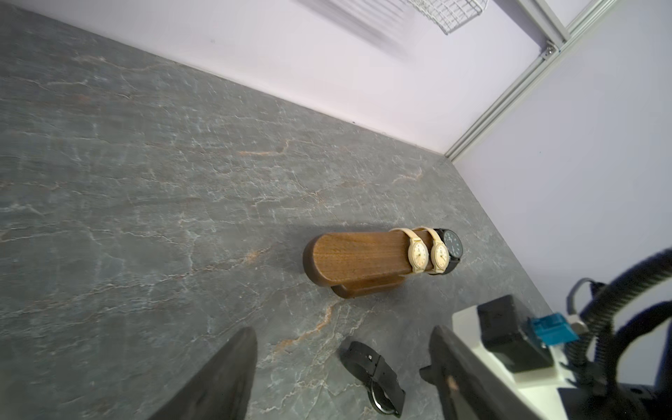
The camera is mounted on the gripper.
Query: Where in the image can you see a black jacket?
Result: Not in view
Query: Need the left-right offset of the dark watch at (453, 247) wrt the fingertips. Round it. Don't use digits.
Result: Right: sixteen centimetres
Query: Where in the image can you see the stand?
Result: (356, 254)
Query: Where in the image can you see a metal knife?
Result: No metal knife in this image
